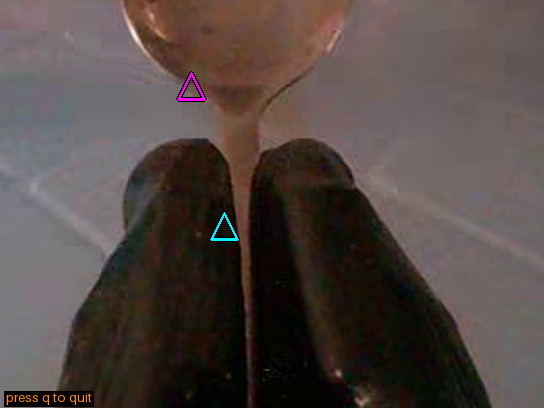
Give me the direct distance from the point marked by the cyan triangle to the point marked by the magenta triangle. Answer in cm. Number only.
5.0
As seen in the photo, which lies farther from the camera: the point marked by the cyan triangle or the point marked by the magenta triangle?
point marked by the magenta triangle
